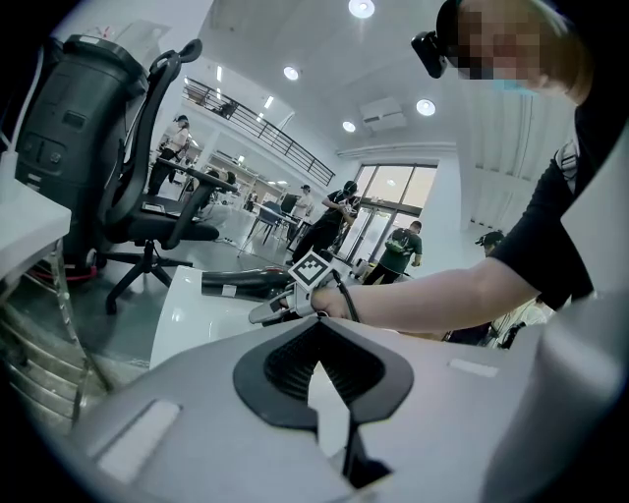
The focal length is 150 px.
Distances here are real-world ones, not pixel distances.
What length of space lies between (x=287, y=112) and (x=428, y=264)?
21.785 feet

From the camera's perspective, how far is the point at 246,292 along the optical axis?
294 millimetres

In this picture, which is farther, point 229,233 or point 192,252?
point 229,233

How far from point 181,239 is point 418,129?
579.3cm

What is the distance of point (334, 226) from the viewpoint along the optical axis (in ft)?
6.64

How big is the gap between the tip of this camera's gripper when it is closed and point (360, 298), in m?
0.15

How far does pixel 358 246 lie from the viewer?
16.497ft

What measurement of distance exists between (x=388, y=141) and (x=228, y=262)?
5.94 meters

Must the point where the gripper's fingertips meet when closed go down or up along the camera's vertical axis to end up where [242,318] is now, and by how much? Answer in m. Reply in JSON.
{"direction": "down", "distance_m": 0.090}

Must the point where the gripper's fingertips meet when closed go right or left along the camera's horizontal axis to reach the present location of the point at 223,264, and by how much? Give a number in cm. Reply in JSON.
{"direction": "left", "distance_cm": 92.5}

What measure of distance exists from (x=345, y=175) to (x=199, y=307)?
6.84 m

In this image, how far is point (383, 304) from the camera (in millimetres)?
224

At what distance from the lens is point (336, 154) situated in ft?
19.49

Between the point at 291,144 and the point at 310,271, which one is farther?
the point at 291,144

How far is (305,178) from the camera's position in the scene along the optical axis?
5566 millimetres

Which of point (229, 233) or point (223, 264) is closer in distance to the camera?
point (223, 264)

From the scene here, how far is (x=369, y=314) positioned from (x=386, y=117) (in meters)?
5.66

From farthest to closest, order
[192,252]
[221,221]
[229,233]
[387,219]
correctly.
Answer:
[387,219] > [229,233] > [221,221] > [192,252]

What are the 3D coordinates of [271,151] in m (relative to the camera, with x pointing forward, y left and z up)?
(4.517, 1.567, 3.347)

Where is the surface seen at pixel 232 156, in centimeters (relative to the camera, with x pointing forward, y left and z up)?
(429.5, 294.7, 319.2)

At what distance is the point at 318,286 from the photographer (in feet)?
0.89

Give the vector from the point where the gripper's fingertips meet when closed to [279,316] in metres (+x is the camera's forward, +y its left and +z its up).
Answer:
(0.153, 0.079, -0.078)

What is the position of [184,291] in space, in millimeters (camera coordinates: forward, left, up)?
(229, 261, -86)

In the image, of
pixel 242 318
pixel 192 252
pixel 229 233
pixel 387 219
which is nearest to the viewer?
pixel 242 318

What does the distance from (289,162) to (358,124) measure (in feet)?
9.37

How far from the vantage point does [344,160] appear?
6172mm

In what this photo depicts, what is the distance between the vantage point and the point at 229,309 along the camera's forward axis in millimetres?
264
